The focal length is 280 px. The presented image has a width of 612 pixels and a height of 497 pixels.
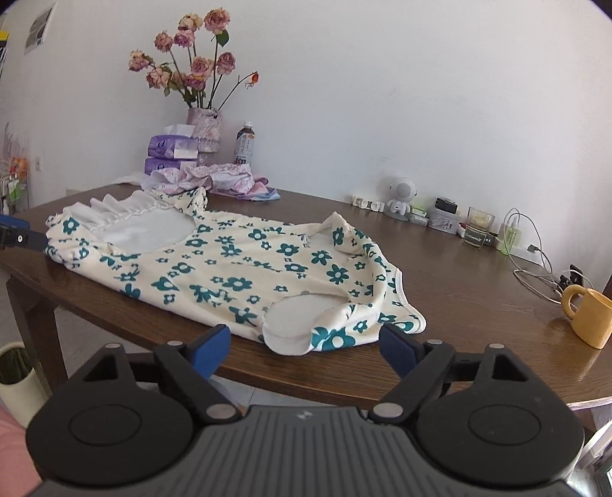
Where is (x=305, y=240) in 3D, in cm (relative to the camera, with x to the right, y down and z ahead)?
(-0.2, -2.8, 43.6)

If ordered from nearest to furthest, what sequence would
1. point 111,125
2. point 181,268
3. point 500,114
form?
point 181,268 < point 500,114 < point 111,125

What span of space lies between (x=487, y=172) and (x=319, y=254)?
0.799 metres

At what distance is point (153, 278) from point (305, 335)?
16.2 centimetres

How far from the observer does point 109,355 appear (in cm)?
7.3

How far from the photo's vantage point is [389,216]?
2.843 ft

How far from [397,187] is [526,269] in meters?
0.475

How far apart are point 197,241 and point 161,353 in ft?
1.086

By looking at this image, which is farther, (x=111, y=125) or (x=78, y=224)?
(x=111, y=125)

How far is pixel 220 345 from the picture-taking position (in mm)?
120

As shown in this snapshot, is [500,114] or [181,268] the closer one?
[181,268]

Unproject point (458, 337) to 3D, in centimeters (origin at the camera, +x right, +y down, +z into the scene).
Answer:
(17.5, 9.0, 28.7)

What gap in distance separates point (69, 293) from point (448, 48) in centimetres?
115.4

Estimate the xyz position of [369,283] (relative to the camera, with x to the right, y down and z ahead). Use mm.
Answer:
(80, 30, 353)

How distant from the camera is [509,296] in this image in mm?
430

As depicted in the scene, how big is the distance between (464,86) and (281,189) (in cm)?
74.8

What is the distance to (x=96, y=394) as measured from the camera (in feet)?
0.167

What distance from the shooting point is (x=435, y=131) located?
0.808 m

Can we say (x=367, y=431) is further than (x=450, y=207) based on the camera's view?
No

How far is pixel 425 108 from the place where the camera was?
78.7 centimetres

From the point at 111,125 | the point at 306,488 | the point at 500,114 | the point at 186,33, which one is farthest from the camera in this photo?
the point at 111,125

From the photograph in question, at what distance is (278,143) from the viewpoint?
0.905 meters

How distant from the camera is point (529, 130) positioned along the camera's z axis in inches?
28.45
